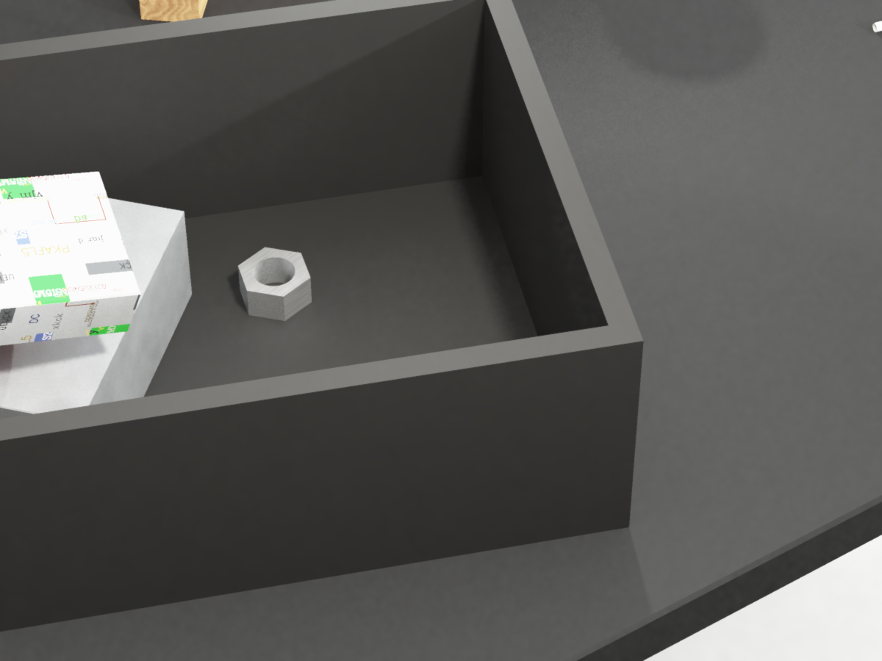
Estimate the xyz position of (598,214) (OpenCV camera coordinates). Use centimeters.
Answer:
(8.1, -6.0, 132.6)

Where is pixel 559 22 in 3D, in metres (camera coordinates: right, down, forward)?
(0.066, -0.172, 1.440)

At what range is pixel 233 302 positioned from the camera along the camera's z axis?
127.5cm

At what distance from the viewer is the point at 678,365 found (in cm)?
124.8

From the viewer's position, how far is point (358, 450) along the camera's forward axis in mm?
1099

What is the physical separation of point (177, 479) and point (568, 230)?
209 mm

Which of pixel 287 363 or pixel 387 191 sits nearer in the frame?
pixel 287 363

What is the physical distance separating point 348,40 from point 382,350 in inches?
6.03

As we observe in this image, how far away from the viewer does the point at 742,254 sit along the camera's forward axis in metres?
1.304

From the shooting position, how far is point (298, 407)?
107.3cm

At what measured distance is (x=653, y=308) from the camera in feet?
4.188

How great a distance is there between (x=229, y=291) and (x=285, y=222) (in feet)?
0.187

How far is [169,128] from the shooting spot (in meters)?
1.276

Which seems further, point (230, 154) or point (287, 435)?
point (230, 154)

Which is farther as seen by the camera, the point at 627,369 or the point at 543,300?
the point at 543,300

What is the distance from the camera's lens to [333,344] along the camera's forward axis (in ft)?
4.114

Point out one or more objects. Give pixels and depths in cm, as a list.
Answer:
- nut [272, 272]: 128.0 cm

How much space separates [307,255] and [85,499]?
255 millimetres
